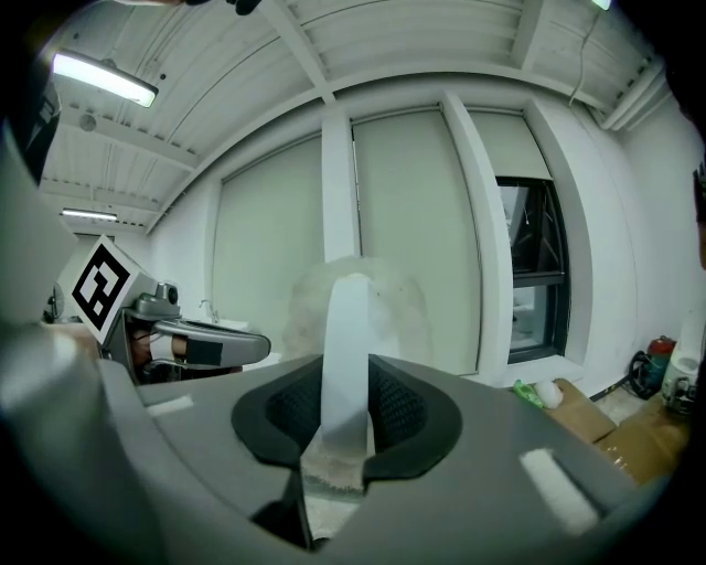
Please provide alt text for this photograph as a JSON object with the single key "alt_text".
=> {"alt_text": "Fisheye view of a grey gripper holding a flat white object in a white room with tall windows and pale blinds."}
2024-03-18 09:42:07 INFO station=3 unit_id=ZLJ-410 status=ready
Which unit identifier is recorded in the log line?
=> The recorded unit identifier is ZLJ-410.
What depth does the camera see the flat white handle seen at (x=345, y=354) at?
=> around 0.09 m
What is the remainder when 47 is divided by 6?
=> The remainder is 5.
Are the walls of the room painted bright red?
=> No, the walls are white.
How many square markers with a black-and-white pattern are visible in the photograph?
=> One marker
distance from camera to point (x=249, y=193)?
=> around 1.48 m
